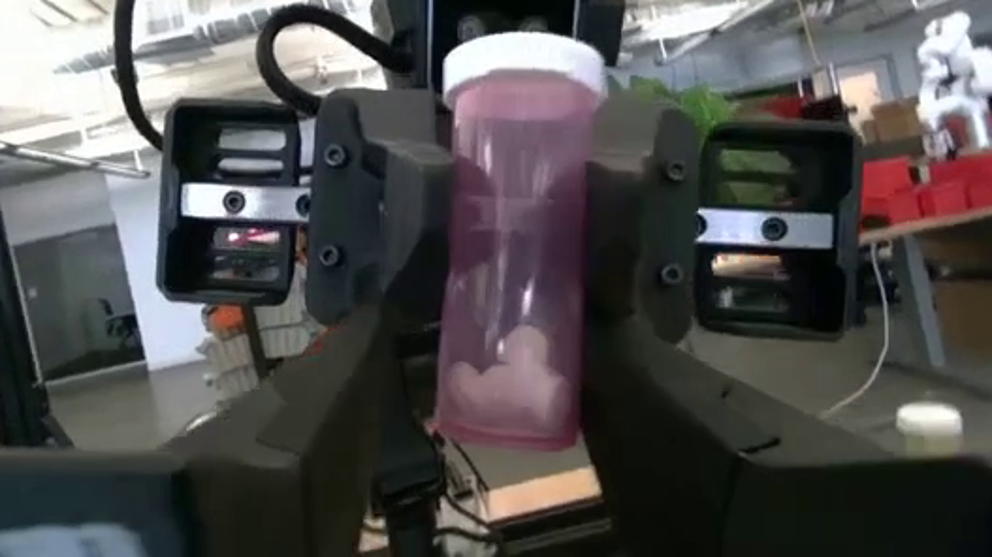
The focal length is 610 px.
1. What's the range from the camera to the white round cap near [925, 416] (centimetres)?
33.0
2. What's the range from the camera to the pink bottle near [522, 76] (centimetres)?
9.8
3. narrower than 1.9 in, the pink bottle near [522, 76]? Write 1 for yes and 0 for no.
1
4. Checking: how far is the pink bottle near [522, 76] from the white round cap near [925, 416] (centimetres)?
37.4
